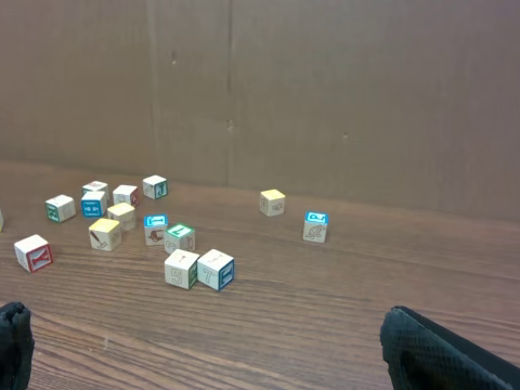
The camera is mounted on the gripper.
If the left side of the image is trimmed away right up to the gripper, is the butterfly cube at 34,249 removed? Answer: yes
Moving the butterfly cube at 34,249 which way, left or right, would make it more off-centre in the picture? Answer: left
